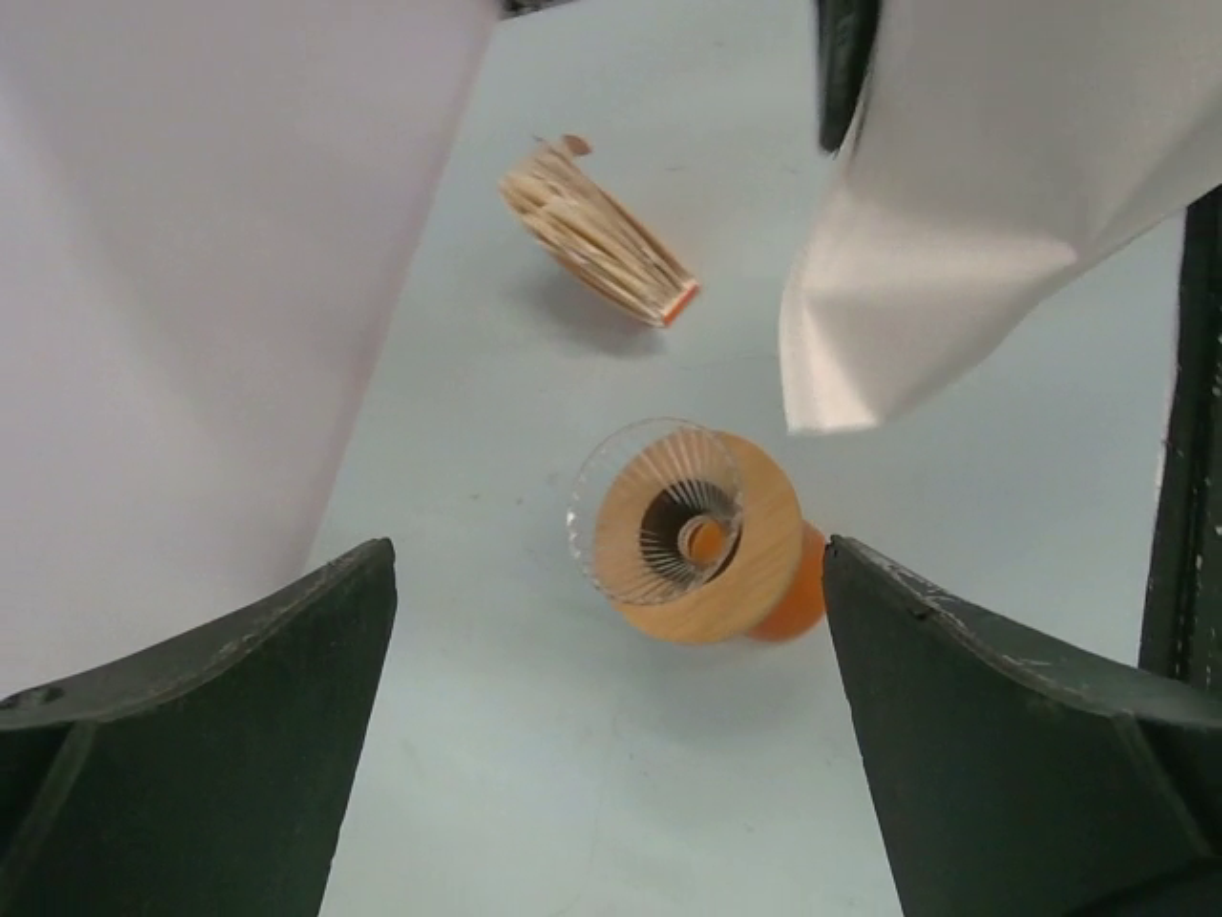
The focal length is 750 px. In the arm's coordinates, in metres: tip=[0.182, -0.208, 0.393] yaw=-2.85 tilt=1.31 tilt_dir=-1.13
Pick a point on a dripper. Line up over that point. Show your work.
Dripper: pixel (697, 537)
Spot straight below the gripper: (918, 697)
Gap right in the image ≈ -0.089 m
Gap up in the image ≈ 0.083 m
Image right, in the arm's axes = (cos(yaw), sin(yaw)) = (cos(-2.85), sin(-2.85)) = (-0.958, -0.287)
Image up, in the arm's axes = (-sin(yaw), cos(yaw)) = (0.287, -0.958)
Move = gap right × image right + gap up × image up = -0.089 × (-0.958, -0.287) + 0.083 × (0.287, -0.958) = (0.109, -0.054) m
New position = tip + move = (0.182, -0.208) + (0.109, -0.054) = (0.291, -0.262) m
Length of the move = √(0.109² + (-0.054)²) = 0.122 m
Lined up to begin with (within 0.02 m)? 0.122 ≥ 0.02, so no
